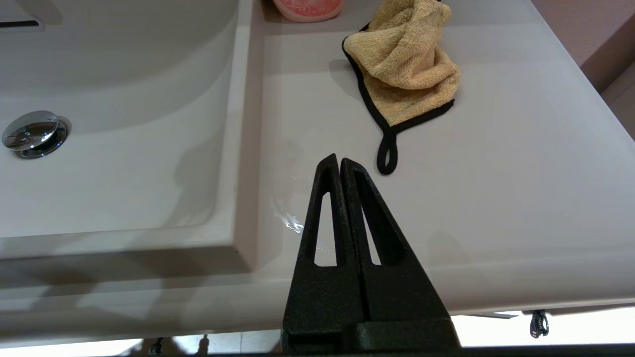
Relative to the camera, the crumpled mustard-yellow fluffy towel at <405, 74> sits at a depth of 30 cm.
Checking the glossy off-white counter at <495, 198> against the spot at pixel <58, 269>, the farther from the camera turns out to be the glossy off-white counter at <495, 198>.
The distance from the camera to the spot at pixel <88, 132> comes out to 39 cm.
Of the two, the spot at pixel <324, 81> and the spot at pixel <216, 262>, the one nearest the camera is the spot at pixel <216, 262>.
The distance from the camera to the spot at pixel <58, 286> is 26 cm.
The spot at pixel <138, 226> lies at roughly 30 cm from the camera.
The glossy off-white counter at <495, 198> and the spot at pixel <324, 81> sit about 22 cm from each other.
